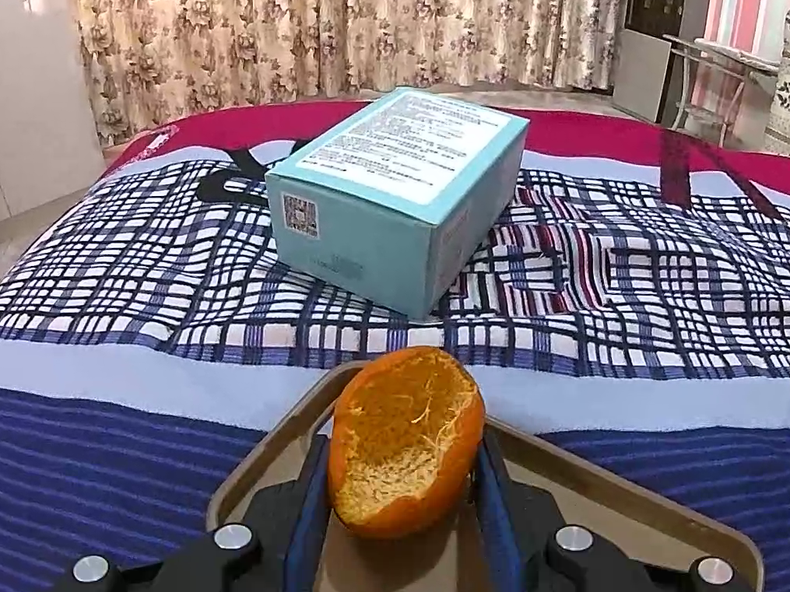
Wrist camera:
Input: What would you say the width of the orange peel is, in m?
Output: 0.033
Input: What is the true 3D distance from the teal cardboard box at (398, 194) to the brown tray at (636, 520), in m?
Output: 0.127
